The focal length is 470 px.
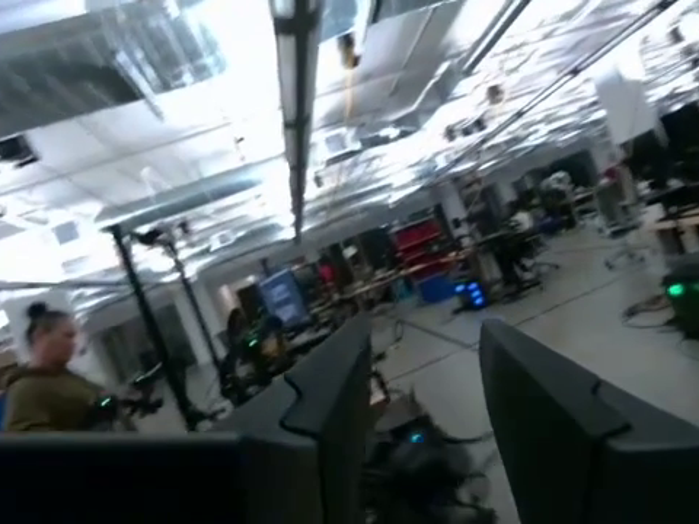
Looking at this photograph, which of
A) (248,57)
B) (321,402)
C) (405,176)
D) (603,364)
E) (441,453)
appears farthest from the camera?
(405,176)

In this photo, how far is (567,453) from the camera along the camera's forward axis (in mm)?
66

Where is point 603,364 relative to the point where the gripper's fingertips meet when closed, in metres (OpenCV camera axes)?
(1.786, 0.711, 3.118)

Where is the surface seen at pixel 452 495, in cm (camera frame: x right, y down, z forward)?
(12.0, 27.2, 54.2)

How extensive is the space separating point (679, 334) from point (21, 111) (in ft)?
13.921

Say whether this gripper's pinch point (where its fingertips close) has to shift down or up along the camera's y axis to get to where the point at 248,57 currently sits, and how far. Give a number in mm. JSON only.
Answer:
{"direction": "up", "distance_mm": 1130}

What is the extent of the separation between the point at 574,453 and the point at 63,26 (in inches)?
106.19

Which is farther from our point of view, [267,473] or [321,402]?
[321,402]

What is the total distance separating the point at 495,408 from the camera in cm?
9.4

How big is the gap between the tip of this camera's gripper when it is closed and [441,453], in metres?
0.496

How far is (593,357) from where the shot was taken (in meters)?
3.392

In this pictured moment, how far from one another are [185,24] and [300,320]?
6.214 feet

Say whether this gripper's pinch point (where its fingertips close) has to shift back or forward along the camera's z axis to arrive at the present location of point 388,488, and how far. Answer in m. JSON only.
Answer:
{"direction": "forward", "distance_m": 0.456}

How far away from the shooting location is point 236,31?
2425 millimetres

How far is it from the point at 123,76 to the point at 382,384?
2.013m

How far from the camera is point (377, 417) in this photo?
1.901 m

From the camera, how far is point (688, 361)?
2784mm

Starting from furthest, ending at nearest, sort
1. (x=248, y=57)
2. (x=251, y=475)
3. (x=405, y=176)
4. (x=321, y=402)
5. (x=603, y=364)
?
1. (x=405, y=176)
2. (x=603, y=364)
3. (x=248, y=57)
4. (x=321, y=402)
5. (x=251, y=475)

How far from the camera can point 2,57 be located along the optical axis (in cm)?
222.4

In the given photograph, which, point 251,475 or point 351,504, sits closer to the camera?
point 251,475

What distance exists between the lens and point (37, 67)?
2.317m

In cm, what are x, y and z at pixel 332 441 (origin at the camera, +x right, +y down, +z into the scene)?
(-0.2, 2.4, 6.4)

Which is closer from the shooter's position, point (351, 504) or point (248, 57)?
point (351, 504)

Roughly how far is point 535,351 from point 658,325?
160.96 inches

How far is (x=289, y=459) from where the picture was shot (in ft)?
0.154

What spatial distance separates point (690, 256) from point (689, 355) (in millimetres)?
787

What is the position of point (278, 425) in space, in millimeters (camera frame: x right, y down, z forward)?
(-9, 21, 61)
